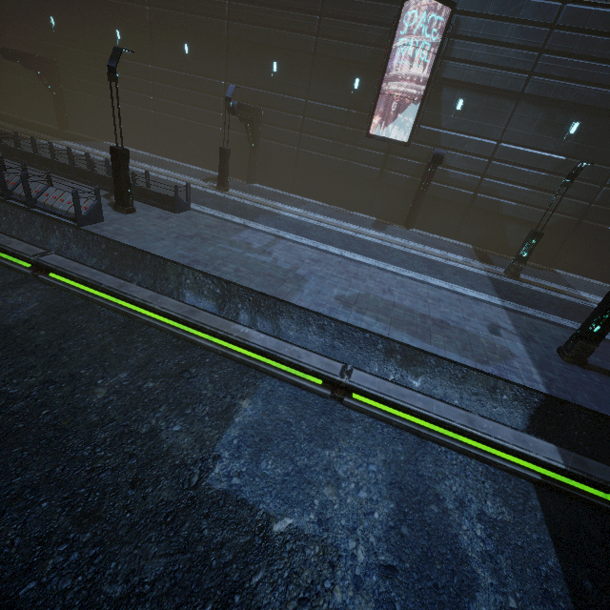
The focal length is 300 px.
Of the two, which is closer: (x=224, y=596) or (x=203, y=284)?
(x=224, y=596)

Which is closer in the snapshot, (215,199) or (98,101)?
(215,199)

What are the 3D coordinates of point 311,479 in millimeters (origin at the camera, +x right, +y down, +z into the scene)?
(121, 3425, 5973)

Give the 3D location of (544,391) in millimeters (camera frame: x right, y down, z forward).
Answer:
(6386, 2298, 8125)

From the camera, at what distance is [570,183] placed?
1371 cm

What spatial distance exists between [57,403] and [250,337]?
167 inches

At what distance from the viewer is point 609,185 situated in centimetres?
1688

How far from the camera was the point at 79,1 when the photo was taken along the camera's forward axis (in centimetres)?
2156

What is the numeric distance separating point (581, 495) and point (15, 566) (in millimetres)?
10332

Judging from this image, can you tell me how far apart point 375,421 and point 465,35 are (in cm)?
2025

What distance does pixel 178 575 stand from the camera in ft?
14.5

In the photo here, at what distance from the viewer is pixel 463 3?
15.6 metres

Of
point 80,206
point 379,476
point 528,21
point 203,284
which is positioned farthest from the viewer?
point 528,21

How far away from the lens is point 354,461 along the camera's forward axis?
6484mm

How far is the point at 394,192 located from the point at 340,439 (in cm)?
1817

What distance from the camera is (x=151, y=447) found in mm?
5887

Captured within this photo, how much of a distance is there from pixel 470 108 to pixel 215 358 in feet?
64.6

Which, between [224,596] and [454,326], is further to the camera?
[454,326]

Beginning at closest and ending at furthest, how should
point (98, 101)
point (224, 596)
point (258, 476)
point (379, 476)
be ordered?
point (224, 596), point (258, 476), point (379, 476), point (98, 101)

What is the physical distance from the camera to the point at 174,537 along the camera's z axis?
478 cm

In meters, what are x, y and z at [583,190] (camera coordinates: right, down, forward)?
(15.78, -6.50, 17.27)

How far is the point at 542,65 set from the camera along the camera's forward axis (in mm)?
15648

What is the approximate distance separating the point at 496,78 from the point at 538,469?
19.2 m
